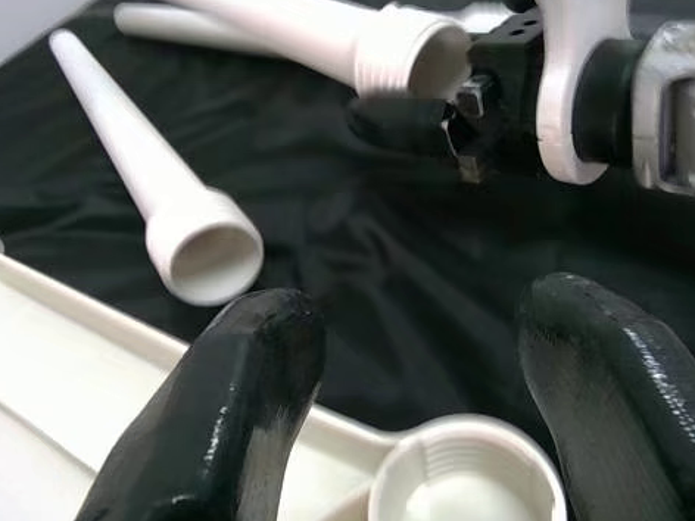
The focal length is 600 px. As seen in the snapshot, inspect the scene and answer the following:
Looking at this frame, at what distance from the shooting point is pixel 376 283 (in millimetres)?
268

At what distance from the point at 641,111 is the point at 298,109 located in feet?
0.809

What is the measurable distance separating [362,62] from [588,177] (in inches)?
4.85

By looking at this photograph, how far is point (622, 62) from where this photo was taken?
0.678ft

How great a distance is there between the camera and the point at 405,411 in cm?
21.9

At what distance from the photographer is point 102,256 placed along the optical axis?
327 mm

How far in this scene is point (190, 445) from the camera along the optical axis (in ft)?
0.200

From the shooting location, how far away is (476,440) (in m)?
0.179

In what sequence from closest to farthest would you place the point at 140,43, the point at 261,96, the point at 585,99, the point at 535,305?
the point at 535,305, the point at 585,99, the point at 261,96, the point at 140,43

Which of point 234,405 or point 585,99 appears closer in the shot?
point 234,405

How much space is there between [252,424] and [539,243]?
8.61 inches

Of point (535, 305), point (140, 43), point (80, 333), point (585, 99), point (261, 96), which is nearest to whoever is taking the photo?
point (535, 305)

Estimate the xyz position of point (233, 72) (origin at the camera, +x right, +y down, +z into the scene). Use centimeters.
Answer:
(-8.9, -14.6, 46.4)

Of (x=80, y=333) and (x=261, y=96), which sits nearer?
(x=80, y=333)

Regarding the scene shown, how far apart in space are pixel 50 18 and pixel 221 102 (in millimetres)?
265

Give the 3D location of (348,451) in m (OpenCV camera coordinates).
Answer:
(0.000, 0.065, 0.202)

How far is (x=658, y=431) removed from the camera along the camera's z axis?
0.060 meters

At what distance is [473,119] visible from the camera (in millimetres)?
240

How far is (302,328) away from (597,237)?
7.90 inches

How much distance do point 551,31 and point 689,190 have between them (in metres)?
0.075

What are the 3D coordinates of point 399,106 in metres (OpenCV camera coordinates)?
(0.024, -0.070, 0.270)

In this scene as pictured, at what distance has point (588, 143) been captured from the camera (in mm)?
220

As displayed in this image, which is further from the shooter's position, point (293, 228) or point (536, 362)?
point (293, 228)
